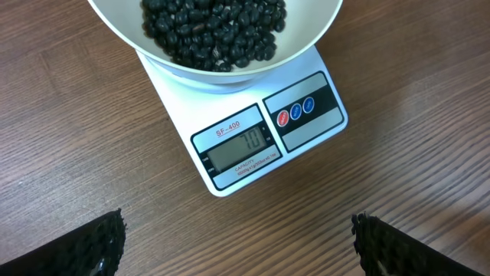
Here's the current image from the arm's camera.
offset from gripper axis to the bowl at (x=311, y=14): right by 4.9 cm, up by 7.4 cm
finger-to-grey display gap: 13.3 cm
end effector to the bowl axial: 13.2 cm
